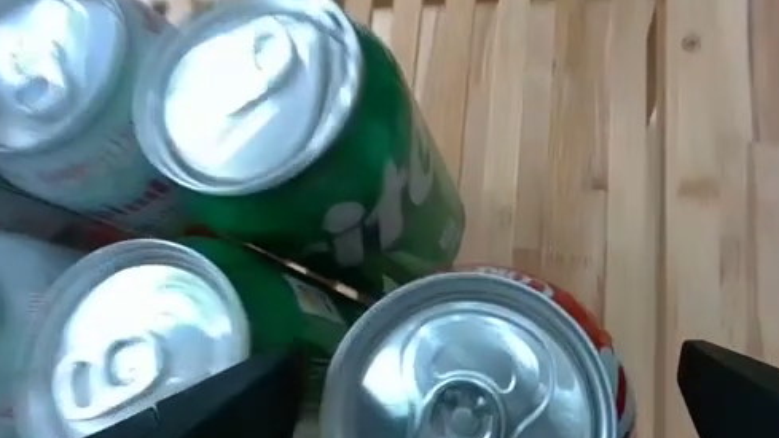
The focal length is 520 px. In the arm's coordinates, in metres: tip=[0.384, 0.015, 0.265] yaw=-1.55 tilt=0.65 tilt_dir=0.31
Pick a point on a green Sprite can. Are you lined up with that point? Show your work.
Green Sprite can: at (311, 121)
Spot straight below the gripper: (497, 367)
Offset right in the picture ≈ -0.035 m
Offset up in the picture ≈ 0.050 m
Picture right, in the arm's axes = (cos(yaw), sin(yaw)) = (cos(-1.55), sin(-1.55)) = (0.021, -1.000)
Picture up, in the arm's axes = (-sin(yaw), cos(yaw)) = (1.000, 0.021)
Move = offset right × picture right + offset up × picture up = -0.035 × (0.021, -1.000) + 0.050 × (1.000, 0.021) = (0.049, 0.036) m
Goal = tip + move = (0.384, 0.015) + (0.049, 0.036) = (0.433, 0.051) m
Length of the move = √(0.049² + 0.036²) = 0.061 m
Lined up (within 0.02 m)? 0.061 ≥ 0.02, so no
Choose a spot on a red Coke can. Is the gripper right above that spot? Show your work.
Red Coke can: at (470, 416)
Spot straight below the gripper: (497, 367)
Offset right in the picture ≈ -0.002 m
Offset up in the picture ≈ -0.010 m
Picture right, in the arm's axes = (cos(yaw), sin(yaw)) = (cos(-1.55), sin(-1.55)) = (0.021, -1.000)
Picture up, in the arm's axes = (-sin(yaw), cos(yaw)) = (1.000, 0.021)
Move = offset right × picture right + offset up × picture up = -0.002 × (0.021, -1.000) + (-0.010) × (1.000, 0.021) = (-0.010, 0.002) m
Goal = tip + move = (0.384, 0.015) + (-0.010, 0.002) = (0.374, 0.017) m
Length of the move = √((-0.010)² + 0.002²) = 0.010 m
Lined up (within 0.02 m)? 0.010 < 0.02, so yes
